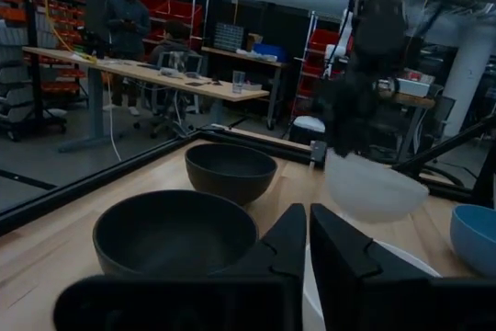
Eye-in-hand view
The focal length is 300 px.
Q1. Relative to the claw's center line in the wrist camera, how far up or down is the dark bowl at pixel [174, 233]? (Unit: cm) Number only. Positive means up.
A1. -13.1

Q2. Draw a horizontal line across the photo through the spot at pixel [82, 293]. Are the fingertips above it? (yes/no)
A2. yes

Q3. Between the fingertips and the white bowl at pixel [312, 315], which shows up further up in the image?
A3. the fingertips

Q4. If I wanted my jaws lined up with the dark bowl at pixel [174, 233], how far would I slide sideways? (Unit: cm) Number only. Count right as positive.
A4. -13.6

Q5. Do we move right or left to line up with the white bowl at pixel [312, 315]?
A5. right

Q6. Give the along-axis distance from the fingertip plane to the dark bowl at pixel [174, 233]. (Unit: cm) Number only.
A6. 19.6

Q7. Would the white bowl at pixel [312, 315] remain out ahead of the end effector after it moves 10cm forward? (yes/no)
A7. no

